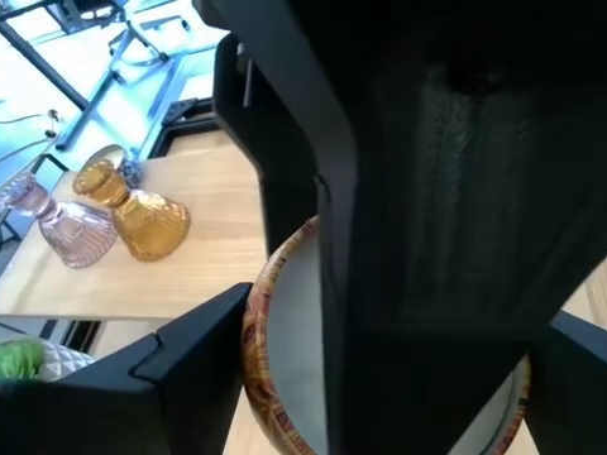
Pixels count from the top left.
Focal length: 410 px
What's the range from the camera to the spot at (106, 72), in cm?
approximately 293.7 cm

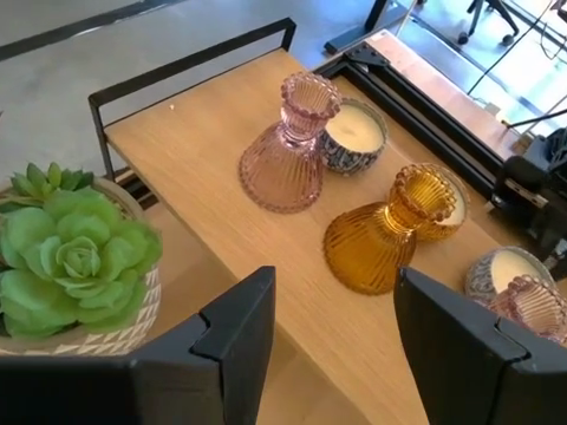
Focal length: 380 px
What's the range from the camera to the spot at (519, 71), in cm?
approximately 238.5 cm

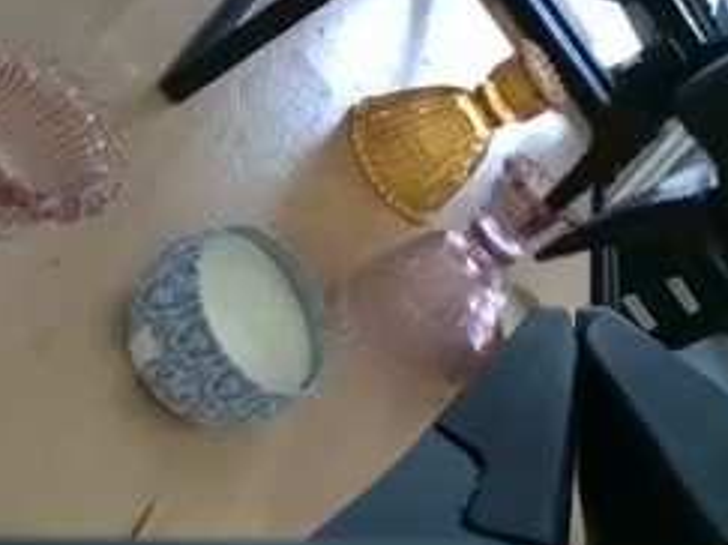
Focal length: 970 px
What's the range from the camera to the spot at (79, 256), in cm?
approximately 30.6 cm

